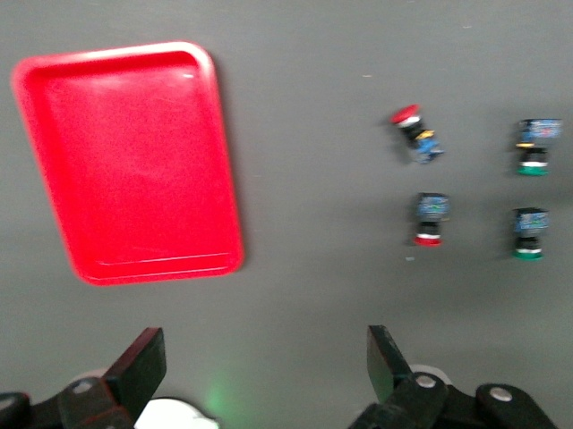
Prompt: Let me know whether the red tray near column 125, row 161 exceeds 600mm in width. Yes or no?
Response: No

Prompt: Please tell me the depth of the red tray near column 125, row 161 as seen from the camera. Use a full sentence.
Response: The red tray near column 125, row 161 lies at roughly 509mm from the camera.

